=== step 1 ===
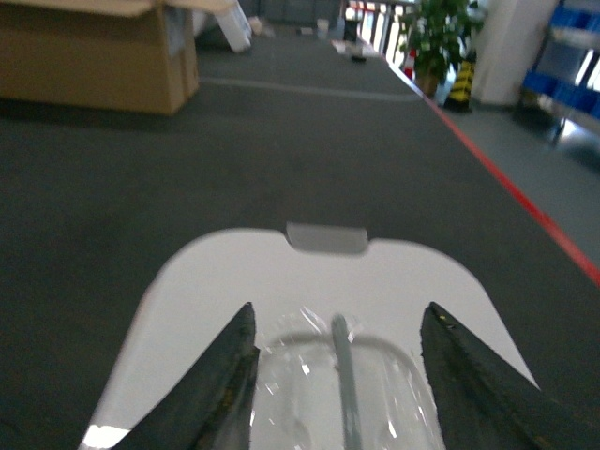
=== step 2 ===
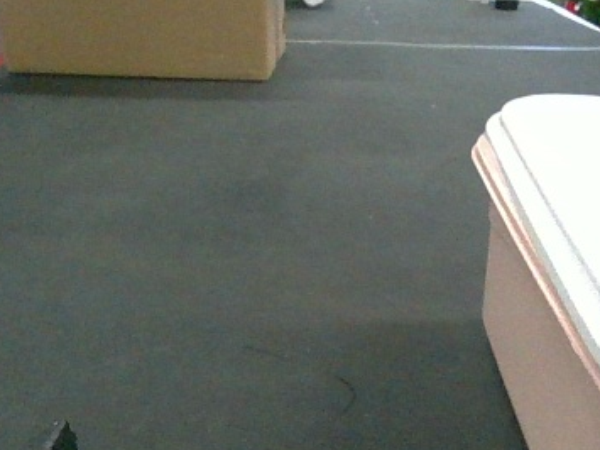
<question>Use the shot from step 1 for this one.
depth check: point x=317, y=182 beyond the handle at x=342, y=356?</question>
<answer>yep</answer>
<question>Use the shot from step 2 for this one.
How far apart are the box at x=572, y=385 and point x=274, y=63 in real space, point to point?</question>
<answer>106.3cm</answer>
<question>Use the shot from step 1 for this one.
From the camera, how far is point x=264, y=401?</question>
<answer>19.0cm</answer>
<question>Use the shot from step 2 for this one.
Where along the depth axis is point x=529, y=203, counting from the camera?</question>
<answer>33.4cm</answer>
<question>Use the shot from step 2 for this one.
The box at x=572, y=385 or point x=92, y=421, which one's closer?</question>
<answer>the box at x=572, y=385</answer>
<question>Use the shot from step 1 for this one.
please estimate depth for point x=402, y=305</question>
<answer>25.0cm</answer>
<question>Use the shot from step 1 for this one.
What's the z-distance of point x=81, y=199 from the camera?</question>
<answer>61.2cm</answer>
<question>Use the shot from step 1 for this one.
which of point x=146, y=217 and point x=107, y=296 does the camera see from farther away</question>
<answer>point x=146, y=217</answer>
